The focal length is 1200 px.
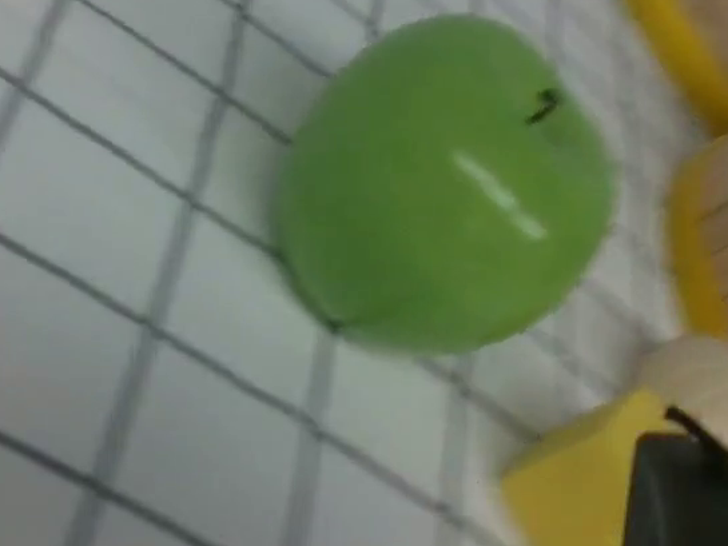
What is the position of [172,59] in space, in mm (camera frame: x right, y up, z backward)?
(-48, 54, -303)

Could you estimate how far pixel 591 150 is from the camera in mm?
285

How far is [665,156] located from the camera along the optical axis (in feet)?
1.690

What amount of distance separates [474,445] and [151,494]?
0.111 m

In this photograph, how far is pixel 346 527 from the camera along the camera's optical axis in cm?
26.9

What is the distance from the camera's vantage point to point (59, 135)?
0.261 meters

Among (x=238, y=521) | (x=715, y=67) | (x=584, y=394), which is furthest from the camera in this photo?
(x=715, y=67)

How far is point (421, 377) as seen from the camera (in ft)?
1.037

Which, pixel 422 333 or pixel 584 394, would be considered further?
pixel 584 394

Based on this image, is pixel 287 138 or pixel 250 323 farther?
pixel 287 138

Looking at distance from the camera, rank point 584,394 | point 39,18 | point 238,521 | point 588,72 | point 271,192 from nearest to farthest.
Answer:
1. point 238,521
2. point 39,18
3. point 271,192
4. point 584,394
5. point 588,72

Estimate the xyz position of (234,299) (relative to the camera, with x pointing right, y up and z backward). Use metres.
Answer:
(-0.030, -0.006, -0.277)

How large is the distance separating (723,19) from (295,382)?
390 mm

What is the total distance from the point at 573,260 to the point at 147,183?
0.099 meters

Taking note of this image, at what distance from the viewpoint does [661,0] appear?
559 mm

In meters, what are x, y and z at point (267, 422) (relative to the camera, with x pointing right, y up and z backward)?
(-0.021, -0.033, -0.266)

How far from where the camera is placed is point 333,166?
26.7cm

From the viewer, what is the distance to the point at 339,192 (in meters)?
0.266

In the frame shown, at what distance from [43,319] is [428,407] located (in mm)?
114

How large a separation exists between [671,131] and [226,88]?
0.282 m

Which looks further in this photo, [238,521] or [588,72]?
[588,72]

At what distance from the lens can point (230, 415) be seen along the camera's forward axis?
258 millimetres

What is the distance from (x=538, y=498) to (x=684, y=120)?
0.292 m
